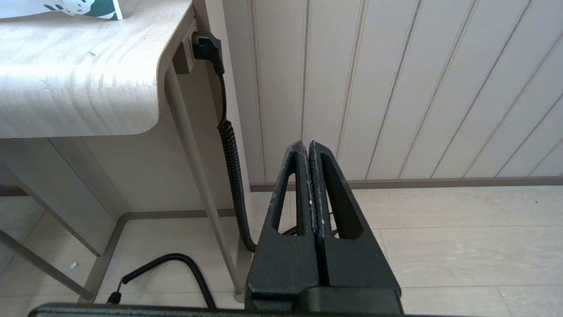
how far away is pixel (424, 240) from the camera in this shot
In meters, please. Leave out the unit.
1.121

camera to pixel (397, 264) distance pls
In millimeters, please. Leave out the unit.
1064

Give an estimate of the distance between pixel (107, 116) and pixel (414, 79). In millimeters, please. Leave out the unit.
847

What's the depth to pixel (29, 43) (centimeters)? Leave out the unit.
29.3

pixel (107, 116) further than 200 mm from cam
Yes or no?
Yes

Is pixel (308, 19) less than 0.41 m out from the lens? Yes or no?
No

